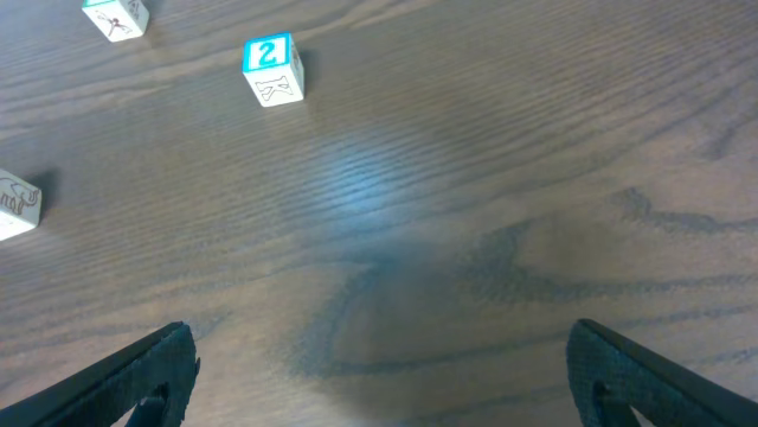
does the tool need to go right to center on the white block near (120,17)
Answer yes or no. No.
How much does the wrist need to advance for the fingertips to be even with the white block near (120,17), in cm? 25.7cm.
